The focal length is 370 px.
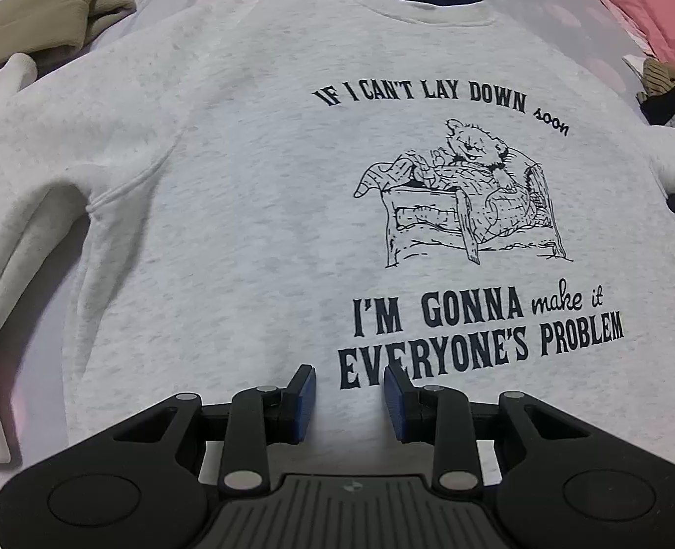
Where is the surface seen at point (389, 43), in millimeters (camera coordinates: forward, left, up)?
(246, -39, 183)

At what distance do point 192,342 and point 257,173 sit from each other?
0.10 meters

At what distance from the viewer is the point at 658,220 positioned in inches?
8.92

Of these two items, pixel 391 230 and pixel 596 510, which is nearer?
pixel 596 510

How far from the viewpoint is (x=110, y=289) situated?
17.3cm

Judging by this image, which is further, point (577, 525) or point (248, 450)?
point (248, 450)

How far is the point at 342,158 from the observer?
210mm

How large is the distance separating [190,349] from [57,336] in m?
0.09

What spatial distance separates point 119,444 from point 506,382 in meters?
0.18

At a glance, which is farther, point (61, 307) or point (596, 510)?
point (61, 307)

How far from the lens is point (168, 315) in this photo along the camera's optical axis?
0.17m

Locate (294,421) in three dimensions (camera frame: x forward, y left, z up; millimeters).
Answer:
(99, 13, -42)

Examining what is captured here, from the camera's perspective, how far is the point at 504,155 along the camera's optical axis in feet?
0.73

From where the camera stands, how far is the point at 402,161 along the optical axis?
213mm

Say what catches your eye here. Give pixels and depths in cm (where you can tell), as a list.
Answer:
- tan garment [55, 12]
- pink pillow [670, 12]
- grey sweatshirt [261, 213]: 19.3 cm

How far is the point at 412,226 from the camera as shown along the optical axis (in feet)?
0.65

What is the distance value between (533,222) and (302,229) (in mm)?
144

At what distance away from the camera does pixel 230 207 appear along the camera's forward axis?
19.4 centimetres
